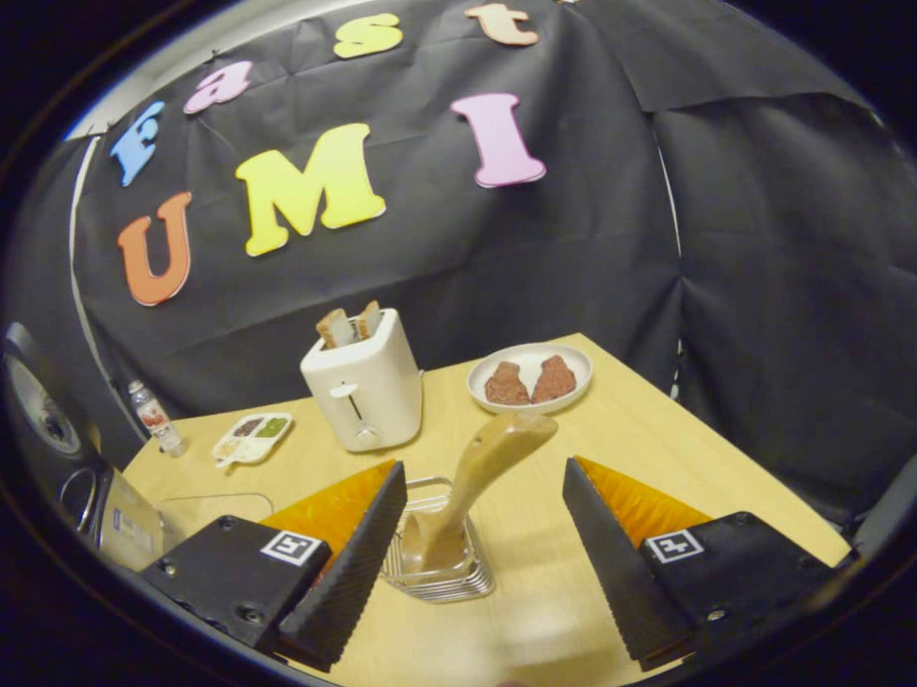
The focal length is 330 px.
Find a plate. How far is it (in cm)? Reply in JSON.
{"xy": [528, 354], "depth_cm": 59.4}
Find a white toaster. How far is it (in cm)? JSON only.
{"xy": [361, 374], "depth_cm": 37.3}
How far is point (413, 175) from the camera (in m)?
0.64
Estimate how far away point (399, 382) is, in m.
0.41
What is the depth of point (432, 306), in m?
0.73
